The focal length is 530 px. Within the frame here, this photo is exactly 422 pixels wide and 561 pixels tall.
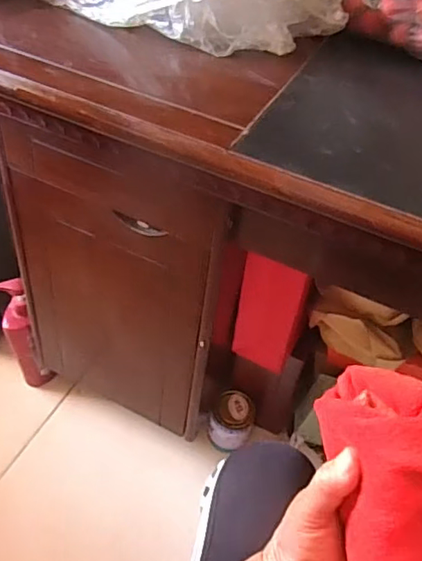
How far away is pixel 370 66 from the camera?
0.674 m

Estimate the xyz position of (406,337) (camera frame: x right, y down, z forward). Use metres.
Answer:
(0.305, 0.089, 0.835)

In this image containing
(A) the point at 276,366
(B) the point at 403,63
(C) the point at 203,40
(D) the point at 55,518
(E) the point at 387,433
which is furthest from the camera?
(D) the point at 55,518

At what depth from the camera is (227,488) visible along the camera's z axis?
0.564 meters

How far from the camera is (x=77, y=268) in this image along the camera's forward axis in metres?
0.814

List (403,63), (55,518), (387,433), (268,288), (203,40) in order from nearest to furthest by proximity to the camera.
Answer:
(387,433), (203,40), (403,63), (268,288), (55,518)

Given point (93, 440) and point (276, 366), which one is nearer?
point (276, 366)

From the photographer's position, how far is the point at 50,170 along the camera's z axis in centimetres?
67.9

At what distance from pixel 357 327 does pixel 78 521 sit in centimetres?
60.5

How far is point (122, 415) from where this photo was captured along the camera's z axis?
1042 millimetres

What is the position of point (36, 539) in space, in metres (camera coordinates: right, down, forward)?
(-0.303, 0.448, 0.975)

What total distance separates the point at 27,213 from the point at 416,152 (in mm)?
555

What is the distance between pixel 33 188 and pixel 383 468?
1.900ft

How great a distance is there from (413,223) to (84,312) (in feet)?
1.978

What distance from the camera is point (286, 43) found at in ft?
2.020

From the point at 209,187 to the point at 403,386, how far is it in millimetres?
256

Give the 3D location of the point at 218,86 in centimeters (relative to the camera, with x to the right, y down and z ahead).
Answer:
(0.9, -23.9, 63.1)

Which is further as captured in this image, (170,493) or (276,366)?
(170,493)

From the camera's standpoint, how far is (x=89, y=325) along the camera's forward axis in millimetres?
911

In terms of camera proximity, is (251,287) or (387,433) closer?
(387,433)

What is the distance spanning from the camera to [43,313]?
0.945 m

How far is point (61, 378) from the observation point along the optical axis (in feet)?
3.675

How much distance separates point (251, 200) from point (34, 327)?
62.9cm
